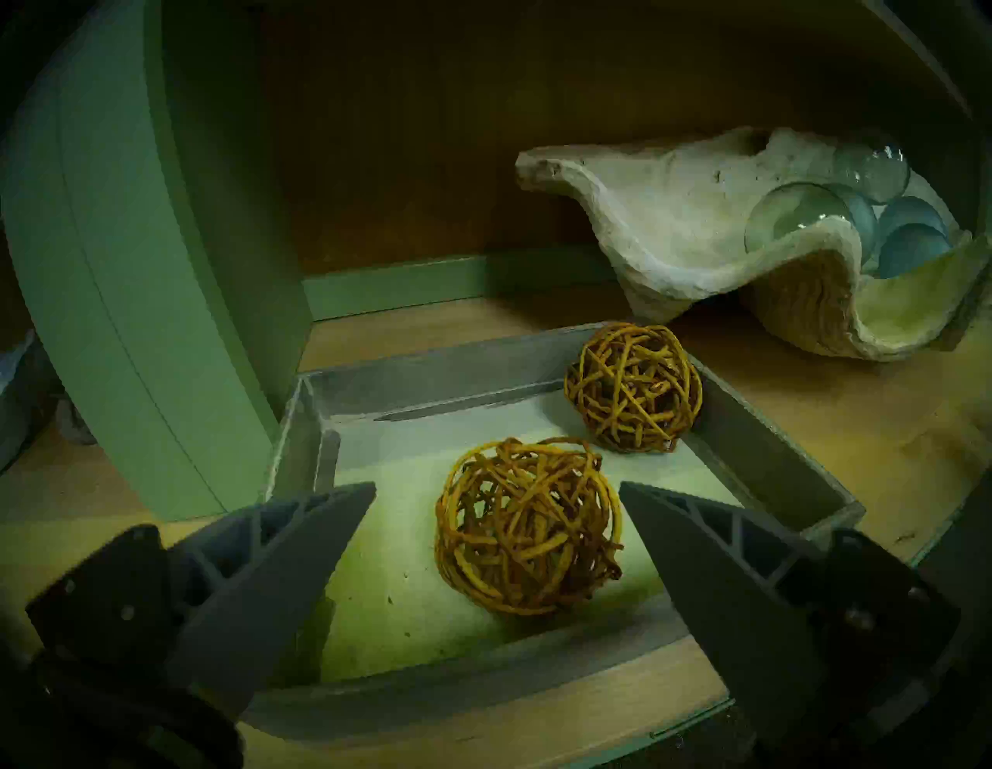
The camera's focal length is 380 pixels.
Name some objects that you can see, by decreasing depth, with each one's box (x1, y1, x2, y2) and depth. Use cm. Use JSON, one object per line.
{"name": "large white clam shell", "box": [516, 128, 990, 360], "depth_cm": 37.7}
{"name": "glass ball", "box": [745, 182, 855, 252], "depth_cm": 30.0}
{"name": "brown wicker ball", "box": [565, 322, 702, 452], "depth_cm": 20.8}
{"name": "gray wooden tray", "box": [243, 324, 864, 741], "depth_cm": 20.1}

